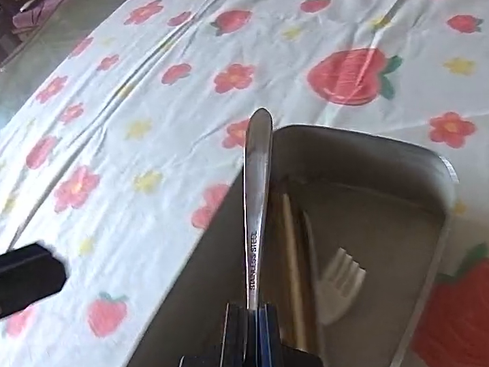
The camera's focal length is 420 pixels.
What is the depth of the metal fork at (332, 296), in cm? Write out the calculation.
Physical size ≈ 4.0 cm
Endpoints: (318, 318), (355, 261)
Apparent size = sqrt((355 - 318)^2 + (318 - 261)^2) = 68 px
Distance = focal length * physical size / apparent size = 420 * 4.0 / 68 = 24.7 cm
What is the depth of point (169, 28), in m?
0.51
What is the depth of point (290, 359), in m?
0.10
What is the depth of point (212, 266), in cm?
24.1
